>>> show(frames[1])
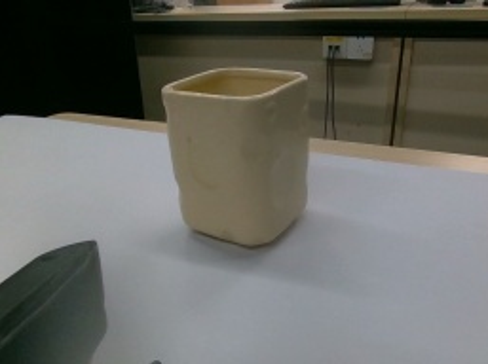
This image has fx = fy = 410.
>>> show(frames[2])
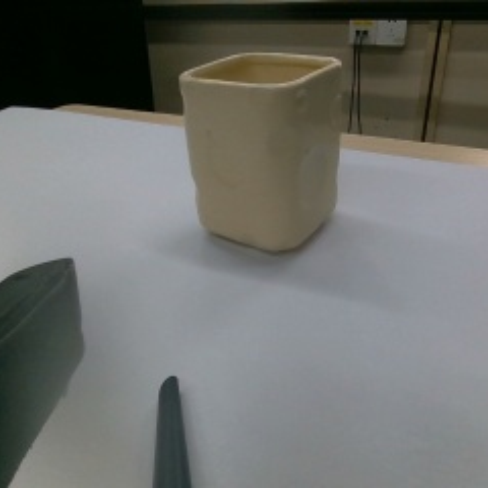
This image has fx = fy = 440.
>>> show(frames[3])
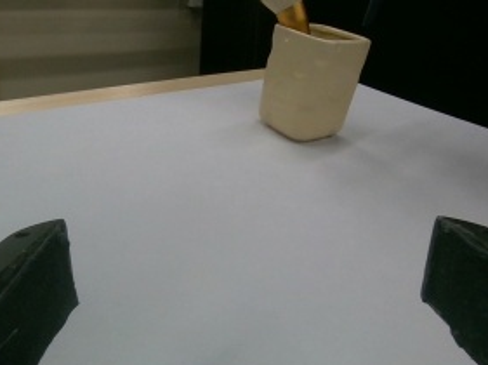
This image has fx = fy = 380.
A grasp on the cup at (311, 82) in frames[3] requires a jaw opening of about 9.7 centimetres.
